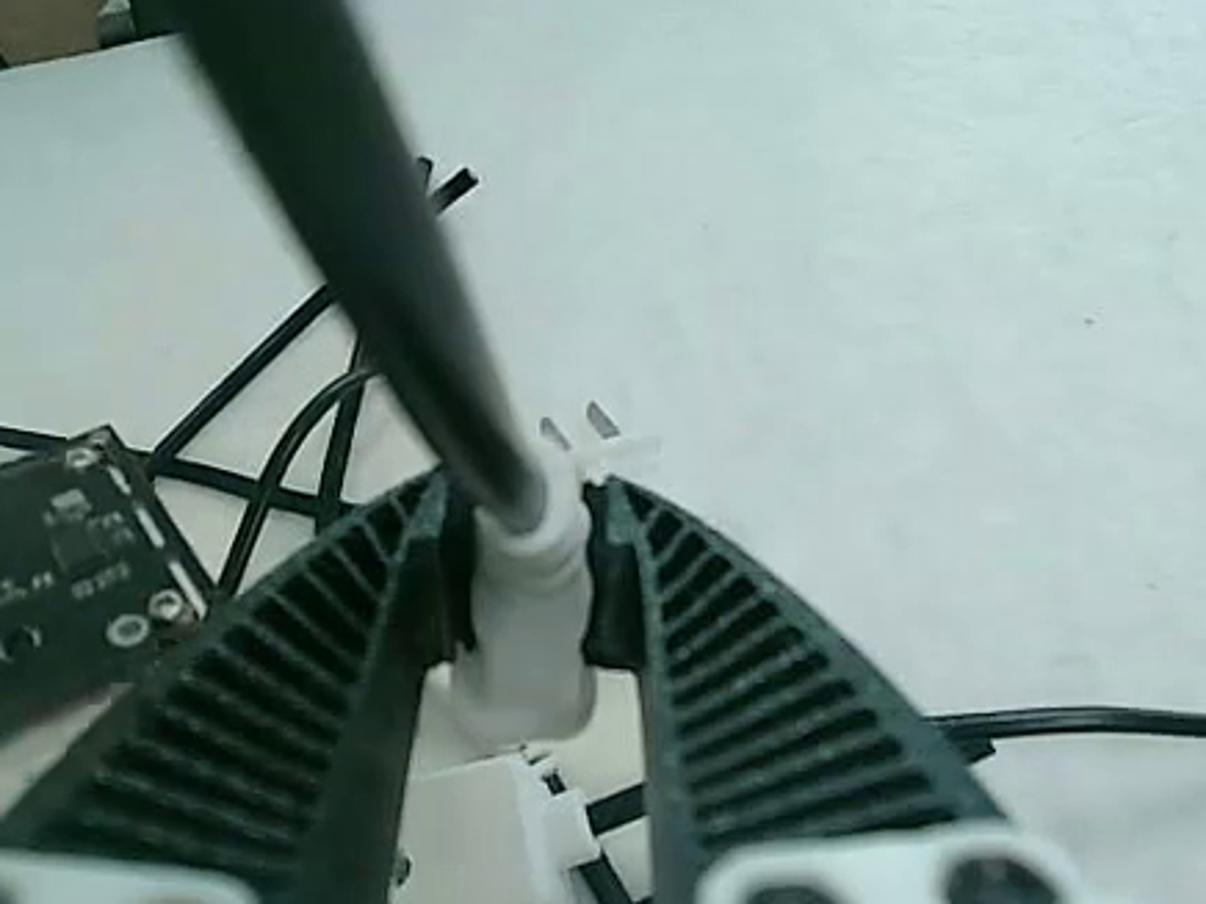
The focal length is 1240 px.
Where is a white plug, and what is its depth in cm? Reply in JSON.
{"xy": [526, 686], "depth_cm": 13.1}
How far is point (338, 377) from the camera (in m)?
0.31
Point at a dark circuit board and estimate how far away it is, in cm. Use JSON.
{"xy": [15, 590], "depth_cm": 27.4}
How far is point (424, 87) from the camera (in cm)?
39.6
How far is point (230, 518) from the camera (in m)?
0.30
